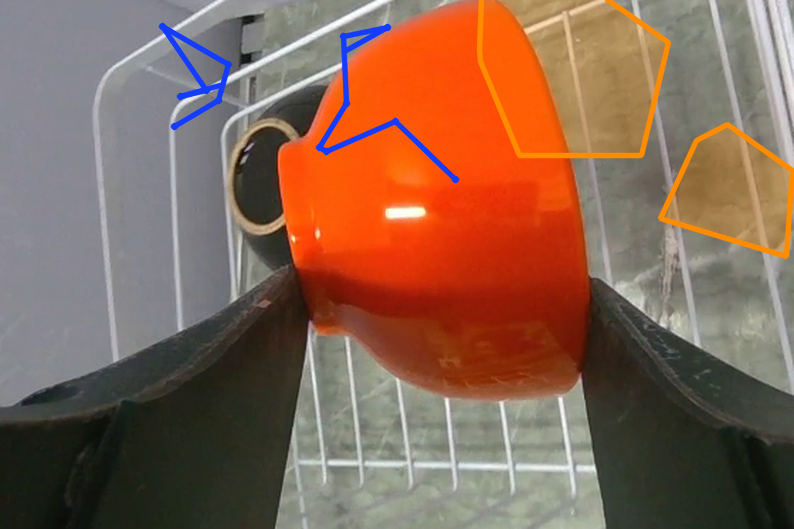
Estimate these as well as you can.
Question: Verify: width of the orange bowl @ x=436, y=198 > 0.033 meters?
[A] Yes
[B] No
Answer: [A] Yes

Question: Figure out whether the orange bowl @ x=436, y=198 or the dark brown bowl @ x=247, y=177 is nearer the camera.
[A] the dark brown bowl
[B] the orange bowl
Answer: [B] the orange bowl

